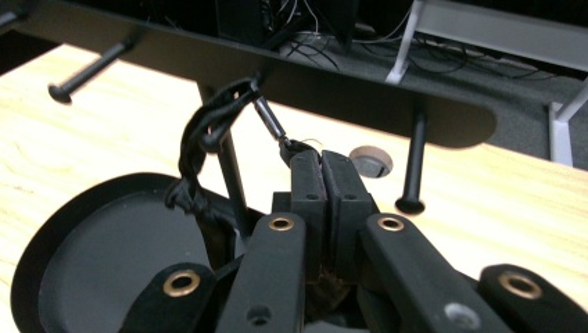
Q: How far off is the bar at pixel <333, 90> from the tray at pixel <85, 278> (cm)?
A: About 26 cm
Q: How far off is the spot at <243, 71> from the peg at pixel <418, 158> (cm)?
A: About 8 cm
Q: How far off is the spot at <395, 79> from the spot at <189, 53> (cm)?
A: About 155 cm
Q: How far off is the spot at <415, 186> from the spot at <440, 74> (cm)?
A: About 175 cm
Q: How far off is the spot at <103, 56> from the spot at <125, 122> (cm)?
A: About 29 cm
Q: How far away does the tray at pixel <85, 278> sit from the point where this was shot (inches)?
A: About 10 in
